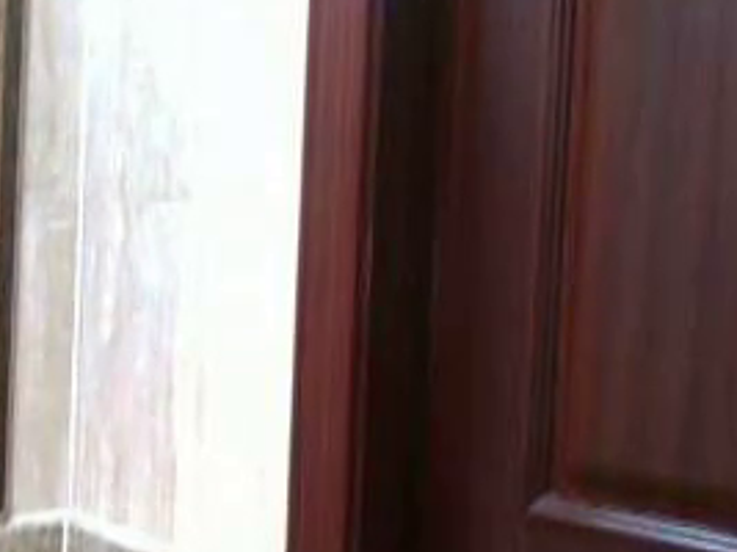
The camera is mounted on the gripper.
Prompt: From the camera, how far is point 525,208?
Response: 82.4cm, roughly.

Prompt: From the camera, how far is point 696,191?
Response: 72.0cm, roughly.

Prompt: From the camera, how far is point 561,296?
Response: 79.6cm, roughly.

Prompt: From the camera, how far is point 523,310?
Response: 82.0cm, roughly.

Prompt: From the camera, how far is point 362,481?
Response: 81.7cm, roughly.

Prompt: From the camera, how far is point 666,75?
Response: 74.4cm, roughly.

